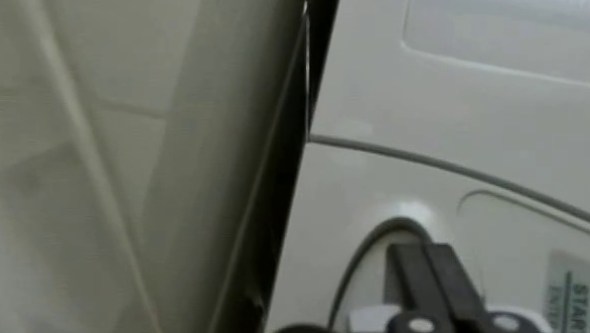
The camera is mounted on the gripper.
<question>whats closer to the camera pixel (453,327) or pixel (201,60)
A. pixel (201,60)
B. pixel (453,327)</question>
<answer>B.</answer>
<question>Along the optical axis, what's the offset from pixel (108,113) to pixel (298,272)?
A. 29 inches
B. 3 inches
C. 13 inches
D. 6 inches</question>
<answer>B.</answer>
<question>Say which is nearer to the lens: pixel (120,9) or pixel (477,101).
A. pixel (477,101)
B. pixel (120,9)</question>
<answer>B.</answer>
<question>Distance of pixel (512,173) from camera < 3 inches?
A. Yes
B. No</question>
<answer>B.</answer>
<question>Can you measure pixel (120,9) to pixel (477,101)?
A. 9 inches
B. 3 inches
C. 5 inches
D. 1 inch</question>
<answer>C.</answer>
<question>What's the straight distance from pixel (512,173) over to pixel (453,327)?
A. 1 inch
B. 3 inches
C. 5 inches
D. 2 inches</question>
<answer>B.</answer>
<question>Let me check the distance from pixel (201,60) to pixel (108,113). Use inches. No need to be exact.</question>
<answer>2 inches</answer>
